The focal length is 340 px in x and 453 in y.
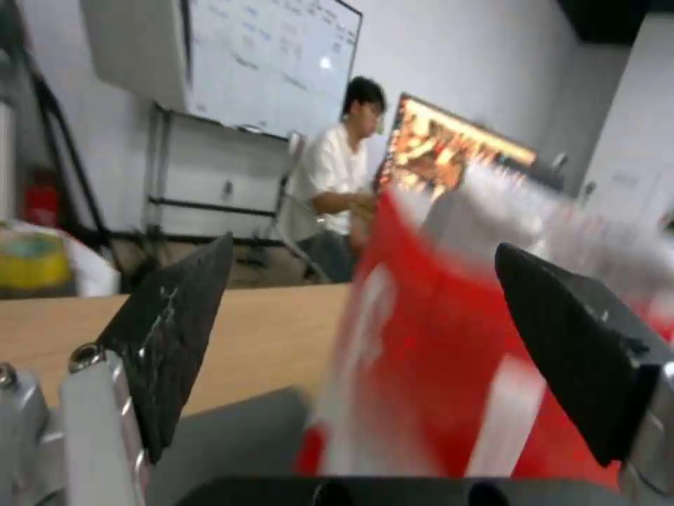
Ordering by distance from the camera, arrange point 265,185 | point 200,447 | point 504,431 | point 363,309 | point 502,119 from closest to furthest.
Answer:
point 504,431 < point 363,309 < point 200,447 < point 265,185 < point 502,119

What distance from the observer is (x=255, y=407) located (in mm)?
467

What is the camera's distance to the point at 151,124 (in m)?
2.430

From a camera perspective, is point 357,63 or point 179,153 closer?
point 179,153

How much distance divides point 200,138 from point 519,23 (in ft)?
13.593

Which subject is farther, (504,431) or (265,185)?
(265,185)

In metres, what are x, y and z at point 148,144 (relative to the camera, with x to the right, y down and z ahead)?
(-1.374, -0.602, 2.478)

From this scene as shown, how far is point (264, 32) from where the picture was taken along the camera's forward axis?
105.98 inches

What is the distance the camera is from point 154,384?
82 millimetres

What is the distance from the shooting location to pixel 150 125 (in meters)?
2.433

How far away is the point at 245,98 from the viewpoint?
273.9 cm

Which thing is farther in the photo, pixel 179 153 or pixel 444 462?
pixel 179 153

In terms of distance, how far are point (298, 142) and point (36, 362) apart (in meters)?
1.918

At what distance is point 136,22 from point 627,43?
6060mm

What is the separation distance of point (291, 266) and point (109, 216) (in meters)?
1.479

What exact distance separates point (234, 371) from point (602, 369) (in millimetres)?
496

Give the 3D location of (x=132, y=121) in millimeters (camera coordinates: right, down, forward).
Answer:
(-1432, -700, 2374)

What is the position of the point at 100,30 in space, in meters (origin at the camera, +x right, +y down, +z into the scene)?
(-0.963, -0.685, 1.380)

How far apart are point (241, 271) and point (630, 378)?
113.86 inches

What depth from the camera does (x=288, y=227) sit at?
2.186 metres

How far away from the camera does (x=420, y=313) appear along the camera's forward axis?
0.207 m

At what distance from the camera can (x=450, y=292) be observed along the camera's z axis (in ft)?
0.634

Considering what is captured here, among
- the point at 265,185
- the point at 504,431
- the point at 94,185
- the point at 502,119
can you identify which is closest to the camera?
the point at 504,431
